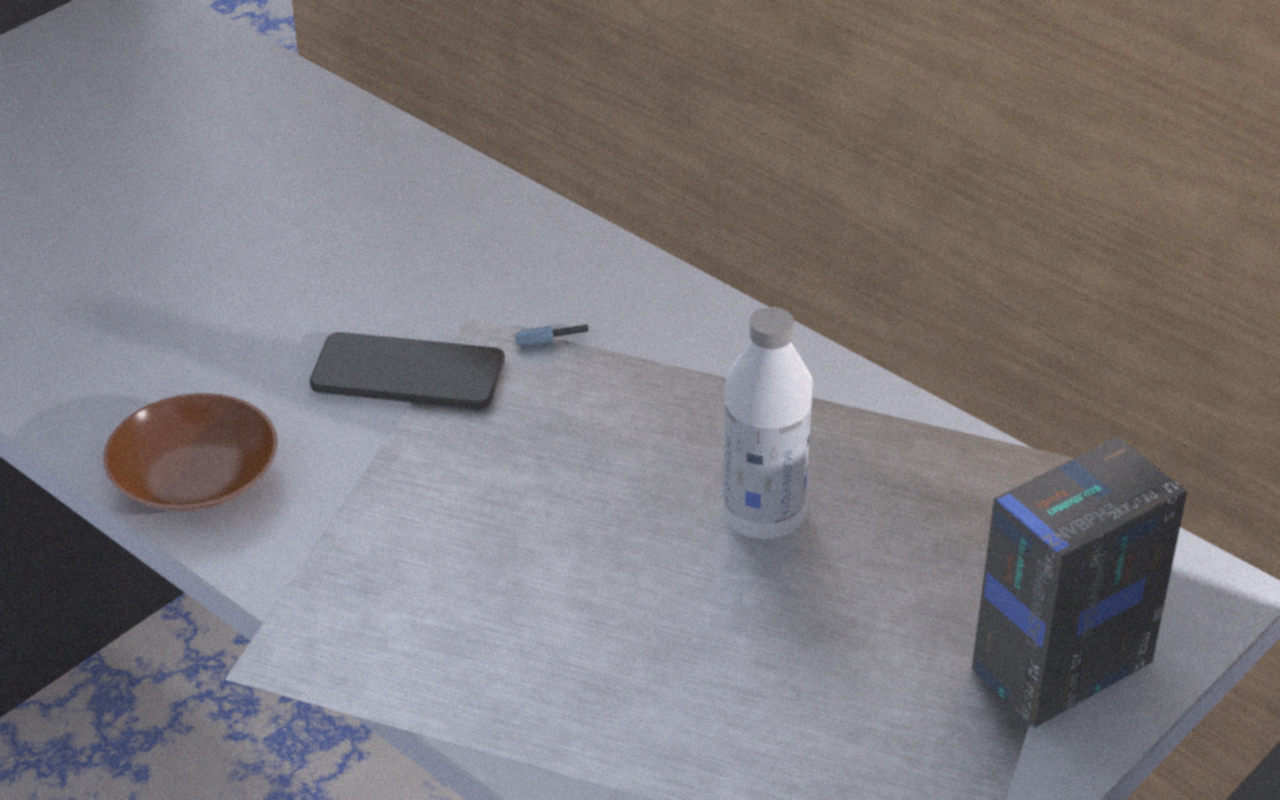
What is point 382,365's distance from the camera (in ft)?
5.99

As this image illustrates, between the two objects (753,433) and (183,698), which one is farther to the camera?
(183,698)

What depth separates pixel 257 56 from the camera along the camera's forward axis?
2184 mm

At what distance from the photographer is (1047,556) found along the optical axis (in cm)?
146.1

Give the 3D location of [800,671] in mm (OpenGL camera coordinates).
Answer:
(109, -184, -1590)

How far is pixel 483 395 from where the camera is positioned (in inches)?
70.81

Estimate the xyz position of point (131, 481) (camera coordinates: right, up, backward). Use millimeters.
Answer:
(-374, -60, -1721)

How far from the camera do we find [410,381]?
5.943 feet

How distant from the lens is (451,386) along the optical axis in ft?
5.93

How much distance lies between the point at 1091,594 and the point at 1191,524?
51.4 cm

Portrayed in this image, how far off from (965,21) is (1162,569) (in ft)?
1.78

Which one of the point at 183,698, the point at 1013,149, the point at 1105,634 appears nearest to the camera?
the point at 1105,634

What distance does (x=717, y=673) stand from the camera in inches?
62.56

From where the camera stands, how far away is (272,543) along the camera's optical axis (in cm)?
168.7

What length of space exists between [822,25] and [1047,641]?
2.252 feet

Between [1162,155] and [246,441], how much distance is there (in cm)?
73.2

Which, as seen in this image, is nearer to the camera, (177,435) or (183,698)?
(177,435)
